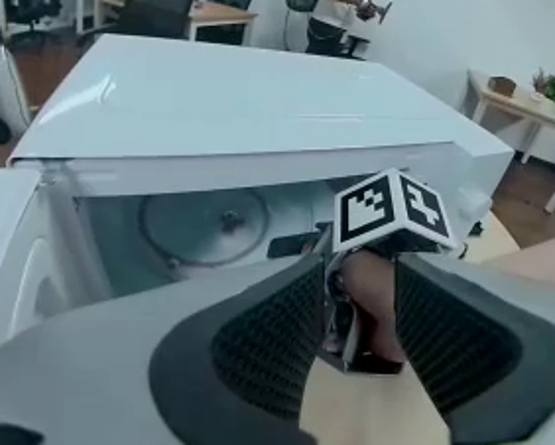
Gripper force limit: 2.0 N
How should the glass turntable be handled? Gently, keeping it level.
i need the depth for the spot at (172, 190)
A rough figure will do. It's about 0.2 metres away.
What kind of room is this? It looks like an office or workspace with desks and chairs.
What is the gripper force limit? 2.0 N
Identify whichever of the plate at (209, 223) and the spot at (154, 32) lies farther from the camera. My answer is the spot at (154, 32).
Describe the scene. A white microwave stands open in front of a gripper with dark, textured fingers. A cube with black-and-white markers is near the gripper, and a round turntable is visible inside the microwave. Desks, chairs and a person are in the background.
